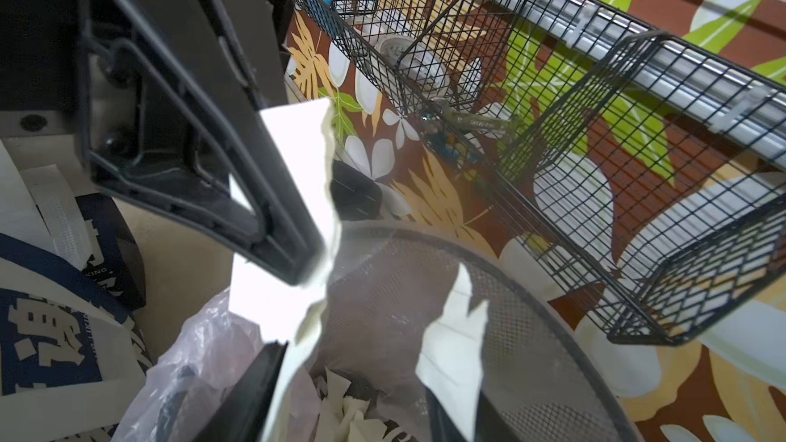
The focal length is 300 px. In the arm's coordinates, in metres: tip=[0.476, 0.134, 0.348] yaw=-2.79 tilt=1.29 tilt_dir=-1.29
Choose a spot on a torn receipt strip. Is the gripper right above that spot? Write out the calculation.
Torn receipt strip: pixel (315, 170)
Spot straight below the gripper: (301, 435)
Error right in the picture ≈ -0.023 m, ignoring height (the point only appears right of the landing spot because of the viewpoint)
Error up in the picture ≈ 0.016 m
Picture right, in the arm's axes = (cos(yaw), sin(yaw)) = (cos(-2.79), sin(-2.79)) = (-0.939, -0.344)
Picture up, in the arm's axes = (-sin(yaw), cos(yaw)) = (0.344, -0.939)
Move = error right * picture right + error up * picture up = -0.023 * (-0.939, -0.344) + 0.016 * (0.344, -0.939) = (0.027, -0.007) m
New position = tip + move = (0.476, 0.134) + (0.027, -0.007) = (0.503, 0.127) m
Distance to move = sqrt(0.027^2 + (-0.007)^2) = 0.028 m
Lined up (within 0.02 m)? 0.028 >= 0.02, so no
